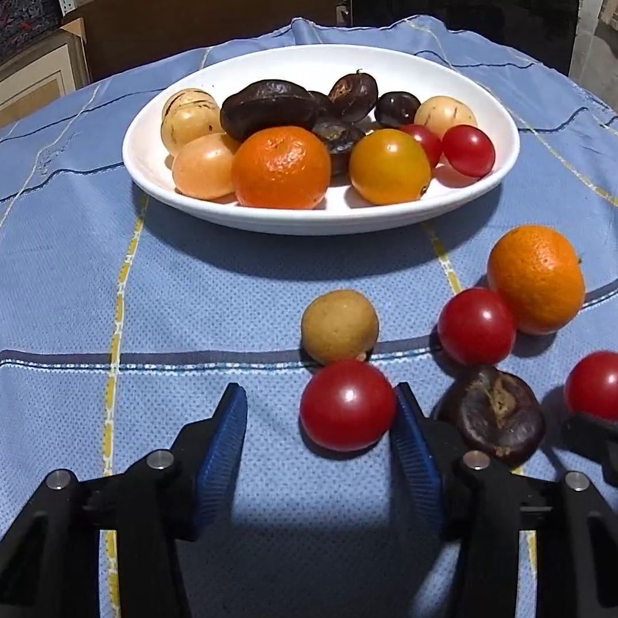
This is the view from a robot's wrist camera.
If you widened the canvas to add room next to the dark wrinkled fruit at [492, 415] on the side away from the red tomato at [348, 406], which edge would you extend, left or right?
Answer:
right
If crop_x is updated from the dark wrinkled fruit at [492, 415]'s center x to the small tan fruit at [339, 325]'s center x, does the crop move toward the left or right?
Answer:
left
